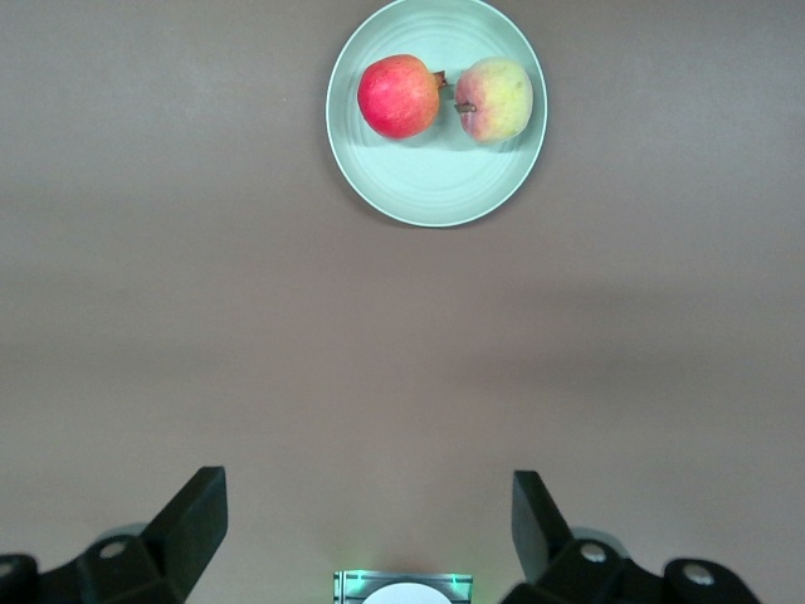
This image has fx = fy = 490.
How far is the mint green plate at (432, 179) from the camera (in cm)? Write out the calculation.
Actual span ≈ 22.5 cm
Edge pixels: (326, 113), (546, 113)
Apparent span = 546 - 326 = 220 px
Distance from the camera = focal length * actual span / apparent span = 490 * 22.5 / 220 = 50.1 cm
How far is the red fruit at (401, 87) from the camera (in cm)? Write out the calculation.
Actual span ≈ 7.5 cm
Edge pixels: (385, 136), (412, 56)
Apparent span = sqrt((412 - 385)^2 + (136 - 56)^2) = 84 px
Distance from the camera = focal length * actual span / apparent span = 490 * 7.5 / 84 = 43.8 cm
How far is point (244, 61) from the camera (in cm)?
50.2
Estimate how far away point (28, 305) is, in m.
0.574
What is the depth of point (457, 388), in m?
0.600
